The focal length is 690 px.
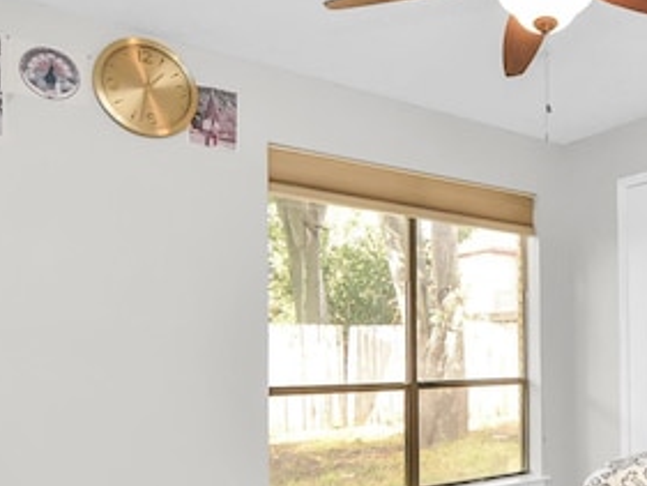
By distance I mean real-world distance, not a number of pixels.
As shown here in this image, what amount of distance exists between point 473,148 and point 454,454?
181 centimetres

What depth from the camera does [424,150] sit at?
378 cm

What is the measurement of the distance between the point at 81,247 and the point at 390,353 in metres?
1.67

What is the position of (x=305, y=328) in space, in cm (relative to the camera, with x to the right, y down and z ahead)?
(-8, 45, 368)

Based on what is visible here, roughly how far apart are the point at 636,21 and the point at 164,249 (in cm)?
217

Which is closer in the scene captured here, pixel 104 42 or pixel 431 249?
pixel 104 42

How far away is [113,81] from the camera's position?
10.1ft

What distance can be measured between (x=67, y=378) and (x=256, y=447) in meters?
0.84

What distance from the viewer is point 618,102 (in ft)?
11.4

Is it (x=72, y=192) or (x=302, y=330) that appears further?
(x=302, y=330)

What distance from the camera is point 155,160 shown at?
313 centimetres

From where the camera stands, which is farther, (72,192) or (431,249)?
(431,249)

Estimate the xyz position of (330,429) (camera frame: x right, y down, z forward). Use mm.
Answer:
(49, 984, 3610)

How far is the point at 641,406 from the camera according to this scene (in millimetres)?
3548

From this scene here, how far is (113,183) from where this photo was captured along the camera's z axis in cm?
305

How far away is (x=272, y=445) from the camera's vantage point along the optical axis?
3.45 meters

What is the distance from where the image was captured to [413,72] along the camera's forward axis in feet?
11.0

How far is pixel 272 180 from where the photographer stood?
11.1ft

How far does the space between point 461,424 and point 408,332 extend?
2.26 feet

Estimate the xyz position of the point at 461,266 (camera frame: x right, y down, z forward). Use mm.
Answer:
(870, 144, 4206)

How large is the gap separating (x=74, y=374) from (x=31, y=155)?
85 cm
